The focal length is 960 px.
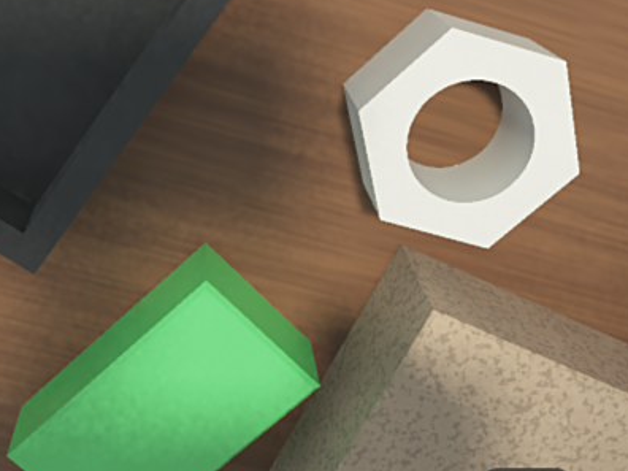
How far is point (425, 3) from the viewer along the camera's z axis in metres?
0.190

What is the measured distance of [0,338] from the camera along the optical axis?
209 millimetres

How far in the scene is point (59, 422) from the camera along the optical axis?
0.195 meters

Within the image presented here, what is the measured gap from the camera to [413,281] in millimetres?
196

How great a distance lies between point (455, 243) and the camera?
0.212 m

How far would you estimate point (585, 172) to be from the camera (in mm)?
209

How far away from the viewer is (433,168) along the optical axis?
204 millimetres

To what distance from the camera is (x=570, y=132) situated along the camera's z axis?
0.599 ft

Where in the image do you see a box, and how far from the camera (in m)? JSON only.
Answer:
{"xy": [487, 402], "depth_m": 0.191}

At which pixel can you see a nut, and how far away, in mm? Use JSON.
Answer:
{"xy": [493, 173], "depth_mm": 194}

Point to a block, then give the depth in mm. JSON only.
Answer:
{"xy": [164, 397], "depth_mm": 195}
